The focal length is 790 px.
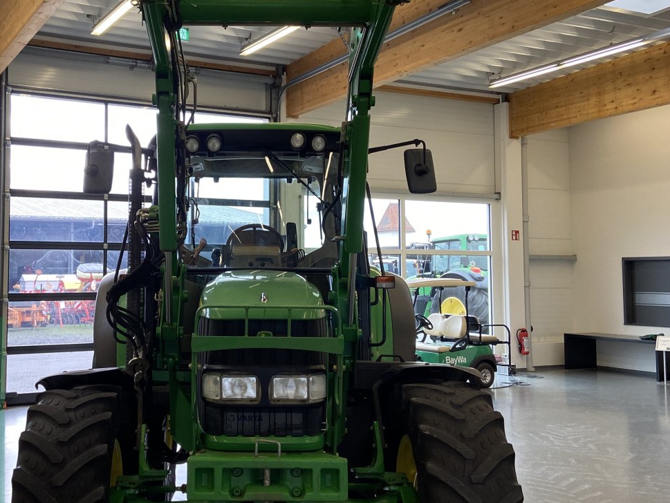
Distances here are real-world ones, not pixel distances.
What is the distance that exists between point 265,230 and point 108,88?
7.50m

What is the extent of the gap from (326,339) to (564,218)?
1407 cm

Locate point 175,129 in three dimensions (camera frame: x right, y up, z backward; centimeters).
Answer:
(-75, 57, -363)

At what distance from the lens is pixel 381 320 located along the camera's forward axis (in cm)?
498

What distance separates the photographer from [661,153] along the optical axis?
14.9 meters

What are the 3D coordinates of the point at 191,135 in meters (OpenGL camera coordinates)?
(-0.79, 0.64, -4.28)

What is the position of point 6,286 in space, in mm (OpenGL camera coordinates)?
(-4368, -466, -10165)

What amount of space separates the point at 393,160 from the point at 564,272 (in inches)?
184

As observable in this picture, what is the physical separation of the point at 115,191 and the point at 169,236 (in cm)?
820

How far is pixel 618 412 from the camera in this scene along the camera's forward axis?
10.4 m

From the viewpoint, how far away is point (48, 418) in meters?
3.09

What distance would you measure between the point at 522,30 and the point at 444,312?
4951 mm

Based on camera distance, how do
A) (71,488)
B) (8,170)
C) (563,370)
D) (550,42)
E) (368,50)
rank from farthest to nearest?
(563,370) → (550,42) → (8,170) → (368,50) → (71,488)

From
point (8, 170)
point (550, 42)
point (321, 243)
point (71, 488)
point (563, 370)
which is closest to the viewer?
point (71, 488)

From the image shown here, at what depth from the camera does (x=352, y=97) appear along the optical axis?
146 inches

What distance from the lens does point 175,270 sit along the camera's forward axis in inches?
150

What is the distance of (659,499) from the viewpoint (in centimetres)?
617

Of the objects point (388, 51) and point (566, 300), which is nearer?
point (388, 51)

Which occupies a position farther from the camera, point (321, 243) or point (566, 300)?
point (566, 300)

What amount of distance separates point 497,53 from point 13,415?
8.87 metres

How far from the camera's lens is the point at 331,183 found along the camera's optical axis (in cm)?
447

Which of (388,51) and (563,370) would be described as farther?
(563,370)

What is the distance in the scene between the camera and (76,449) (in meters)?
2.98
